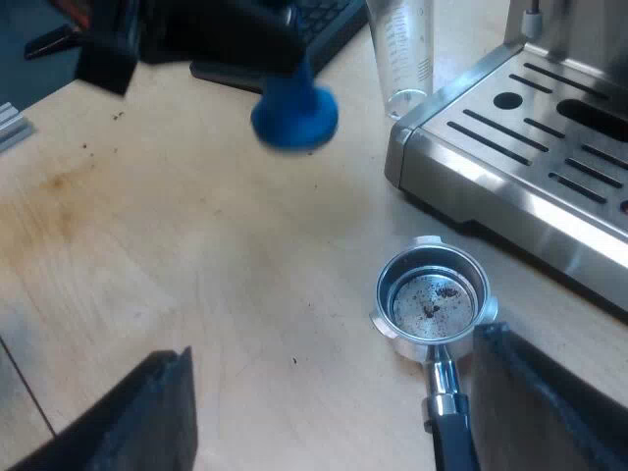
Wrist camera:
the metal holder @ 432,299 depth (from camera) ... 33.0 centimetres
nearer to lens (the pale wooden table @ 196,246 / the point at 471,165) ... The point at 471,165
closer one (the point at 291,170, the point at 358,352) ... The point at 358,352
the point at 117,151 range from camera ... 54.4 centimetres
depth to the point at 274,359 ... 37.7 centimetres
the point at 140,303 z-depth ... 42.5 centimetres
